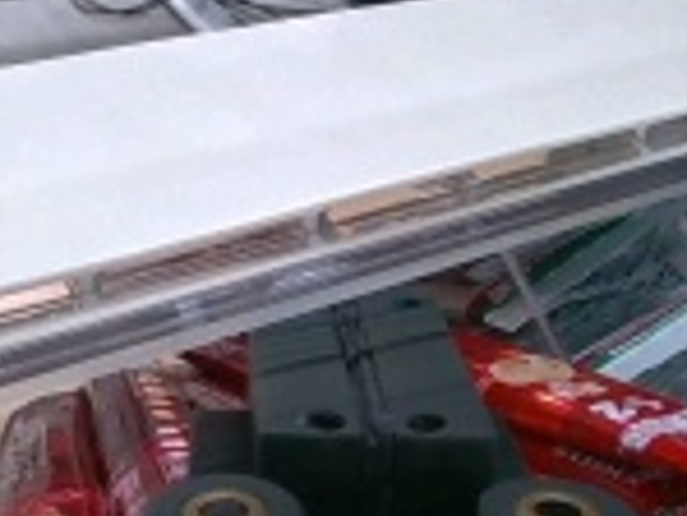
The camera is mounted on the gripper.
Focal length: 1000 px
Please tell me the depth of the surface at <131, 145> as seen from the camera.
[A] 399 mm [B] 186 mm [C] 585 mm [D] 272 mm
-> B
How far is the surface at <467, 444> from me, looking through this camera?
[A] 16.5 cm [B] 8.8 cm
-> B
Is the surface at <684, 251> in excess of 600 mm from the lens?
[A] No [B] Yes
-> A
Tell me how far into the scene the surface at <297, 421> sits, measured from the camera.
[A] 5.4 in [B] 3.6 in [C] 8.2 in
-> B
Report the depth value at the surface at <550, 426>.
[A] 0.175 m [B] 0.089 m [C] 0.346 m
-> A
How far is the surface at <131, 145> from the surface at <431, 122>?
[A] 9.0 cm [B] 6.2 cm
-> B
